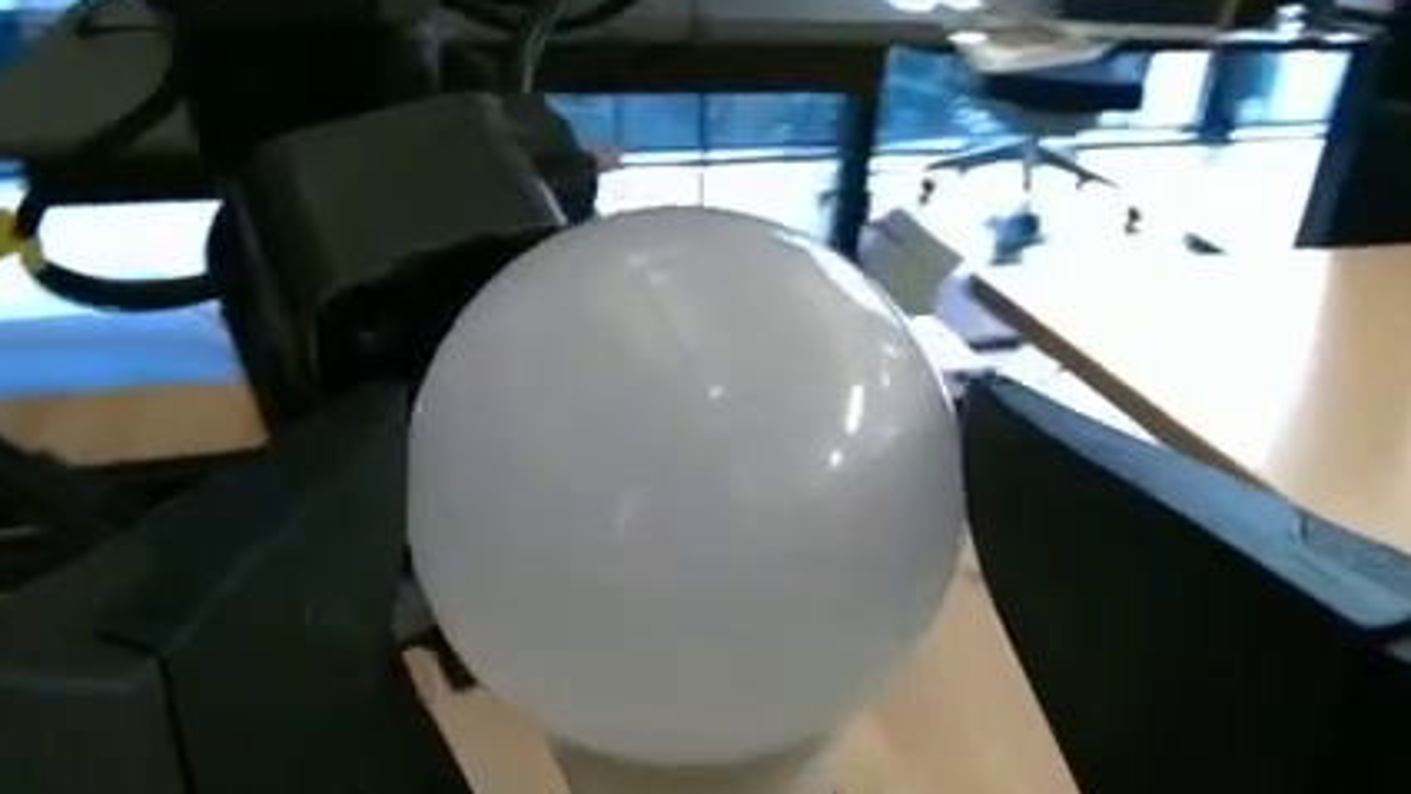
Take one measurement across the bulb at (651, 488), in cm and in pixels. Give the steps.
Real size ≈ 5.1 cm
Edges: (410, 488), (957, 488)
Size in the image = 957 - 410 = 547 px
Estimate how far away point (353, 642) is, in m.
0.088
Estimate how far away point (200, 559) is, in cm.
6.8
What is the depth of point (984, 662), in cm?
45.7
